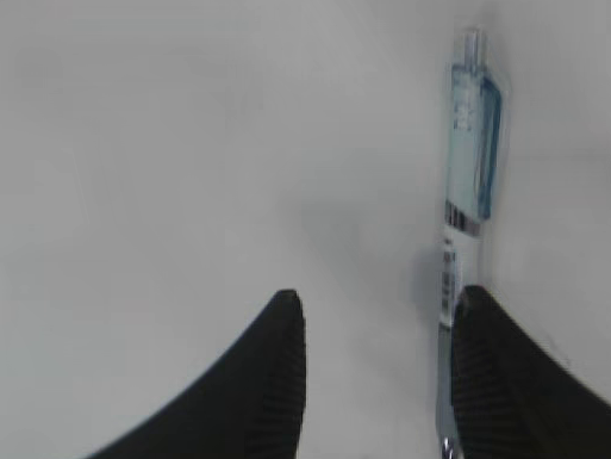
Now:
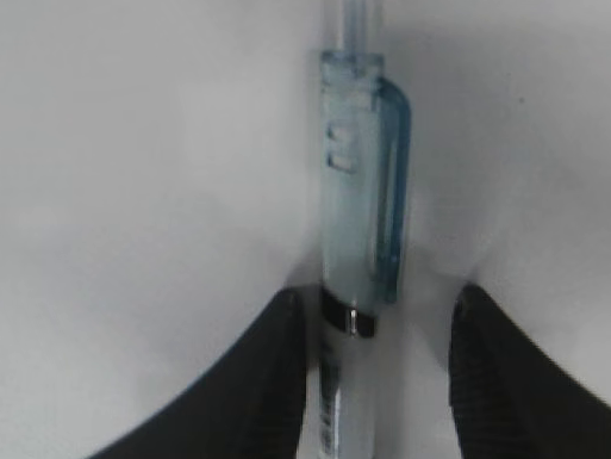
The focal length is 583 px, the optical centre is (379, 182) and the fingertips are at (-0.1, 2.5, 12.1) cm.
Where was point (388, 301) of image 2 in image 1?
[485, 215]
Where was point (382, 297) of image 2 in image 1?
[482, 213]
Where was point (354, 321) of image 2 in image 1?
[466, 224]
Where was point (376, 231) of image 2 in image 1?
[480, 171]
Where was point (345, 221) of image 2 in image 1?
[463, 161]
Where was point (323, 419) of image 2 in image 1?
[444, 290]
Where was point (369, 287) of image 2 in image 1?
[475, 205]
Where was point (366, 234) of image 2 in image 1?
[474, 170]
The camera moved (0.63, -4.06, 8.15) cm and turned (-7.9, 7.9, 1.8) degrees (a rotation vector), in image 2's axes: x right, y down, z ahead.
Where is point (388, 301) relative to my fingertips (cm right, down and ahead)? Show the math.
Match in image 1: (485, 215)
Lens distortion: small
Corrected for the turn = (485, 215) rotated by (7.9, -7.9, -1.8) degrees = (403, 132)
Parallax in y = 132 - 301 = -169 px
Pixels from centre = 132 - 182 = -50 px
Depth = (focal length * move down - pixels from centre * move ahead) / parallax = (583 * (-4.06) - (-50) * 8.15) / (-169) = (-2366.98 - (-407.5)) / (-169) = -1959.48 / (-169) = 11.6 cm
Right of the camera = (x - centre x) * depth / focal length = (388 - 379) * 11.6 / 583 = 0.2 cm
Down from the camera = (y - centre y) * depth / focal length = (301 - 182) * 11.6 / 583 = 2.4 cm
From the fingertips = (right, down, depth) - fingertips = (0.2, 2.4, 11.6) - (-0.1, 2.5, 12.1) = (0.3, -0.1, -0.5) cm
Between the fingers? yes
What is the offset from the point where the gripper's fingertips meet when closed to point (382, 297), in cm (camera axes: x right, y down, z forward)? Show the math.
Match in image 1: (482, 213)
Lens distortion: small
Corrected for the turn = (482, 213) rotated by (7.9, -7.9, -1.8) degrees = (400, 131)
Parallax in y = 131 - 297 = -166 px
Pixels from centre = 131 - 182 = -51 px
Depth = (focal length * move down - pixels from centre * move ahead) / parallax = (583 * (-4.06) - (-51) * 8.15) / (-166) = (-2366.98 - (-415.65)) / (-166) = -1951.33 / (-166) = 11.8 cm
Right of the camera = (x - centre x) * depth / focal length = (382 - 379) * 11.8 / 583 = 0.1 cm
Down from the camera = (y - centre y) * depth / focal length = (297 - 182) * 11.8 / 583 = 2.3 cm
From the fingertips = (right, down, depth) - fingertips = (0.1, 2.3, 11.8) - (-0.1, 2.5, 12.1) = (0.2, -0.2, -0.3) cm
Between the fingers? yes
